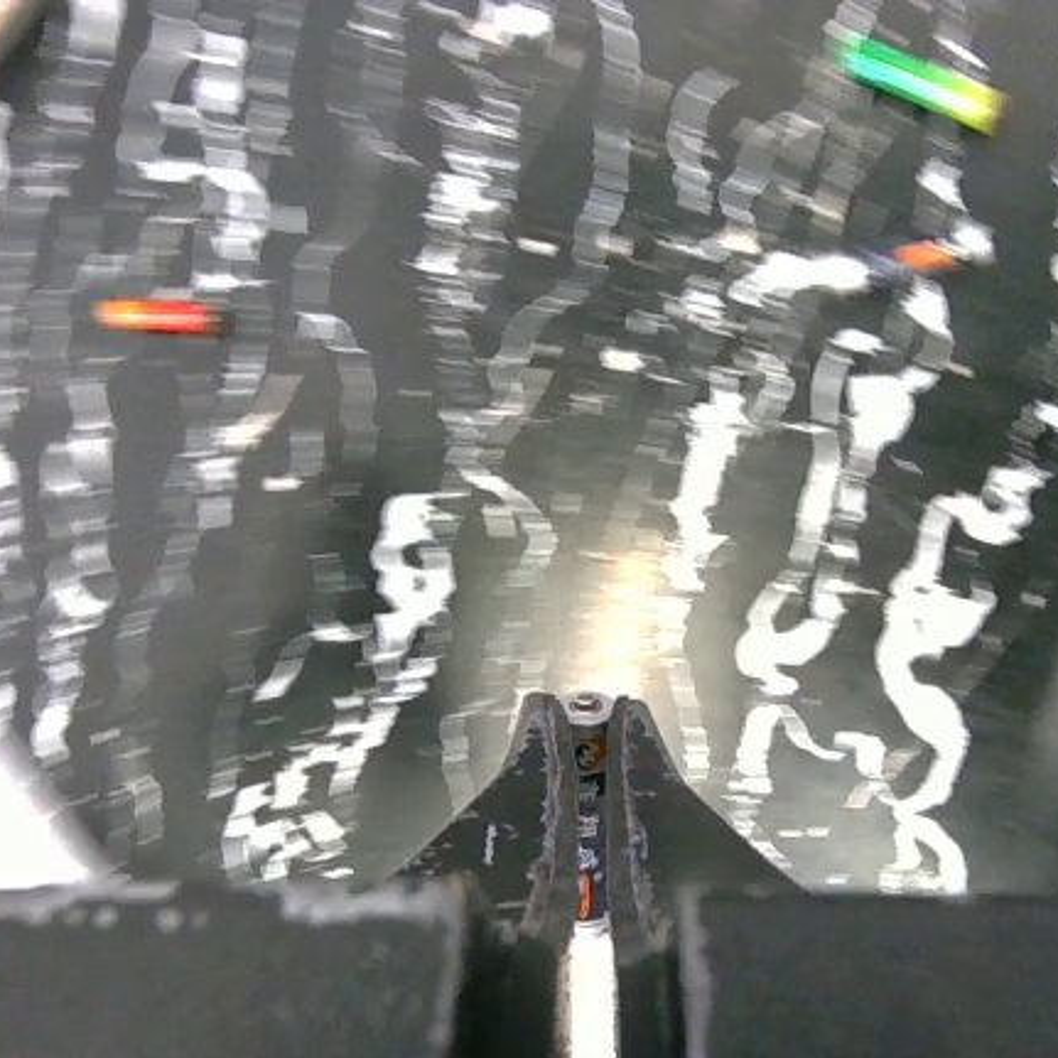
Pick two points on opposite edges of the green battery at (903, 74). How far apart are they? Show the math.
Physical size ≈ 4.6 cm
Opposite edges: (843, 48), (998, 115)
Apparent size = √((998 - 843)² + (115 - 48)²) = 169 px
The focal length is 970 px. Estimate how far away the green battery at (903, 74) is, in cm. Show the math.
Distance from the camera = focal length × physical size / apparent size = 970 × 4.6 / 169 = 26.4 cm
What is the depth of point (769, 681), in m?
0.284
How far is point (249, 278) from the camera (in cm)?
35.1
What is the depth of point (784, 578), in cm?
28.1
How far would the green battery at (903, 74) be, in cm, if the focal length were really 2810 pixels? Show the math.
Distance from the camera = focal length × physical size / apparent size = 2810 × 4.6 / 169 = 76.5 cm
